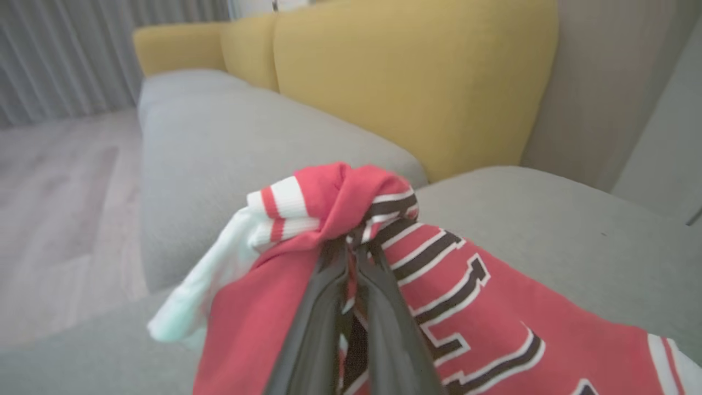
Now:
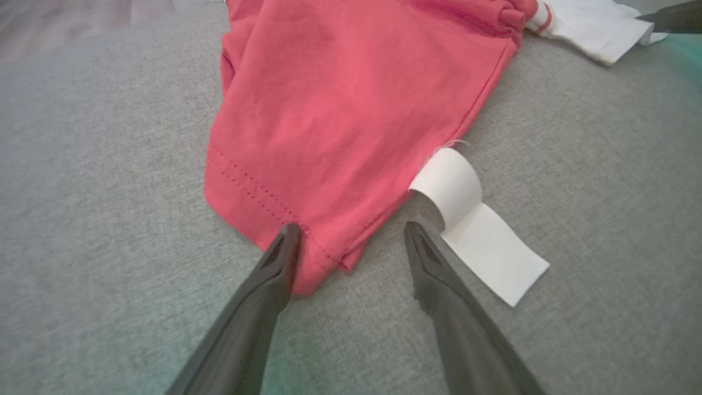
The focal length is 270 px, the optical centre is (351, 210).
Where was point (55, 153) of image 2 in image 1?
out of view
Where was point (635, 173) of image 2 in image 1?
out of view
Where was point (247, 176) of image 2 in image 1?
out of view
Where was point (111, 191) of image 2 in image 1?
out of view
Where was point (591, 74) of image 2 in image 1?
out of view
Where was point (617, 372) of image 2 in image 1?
out of view
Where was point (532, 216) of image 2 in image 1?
out of view
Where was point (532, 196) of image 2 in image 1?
out of view
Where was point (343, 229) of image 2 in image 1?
out of view
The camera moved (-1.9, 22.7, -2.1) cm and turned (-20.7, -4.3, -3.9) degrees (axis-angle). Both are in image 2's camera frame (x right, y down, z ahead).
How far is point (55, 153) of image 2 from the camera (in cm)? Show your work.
In image 1: out of view, so can't triangulate
Estimated depth ≈ 12.6 cm
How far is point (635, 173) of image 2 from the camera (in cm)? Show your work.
In image 1: out of view, so can't triangulate
Estimated depth ≈ 12.3 cm
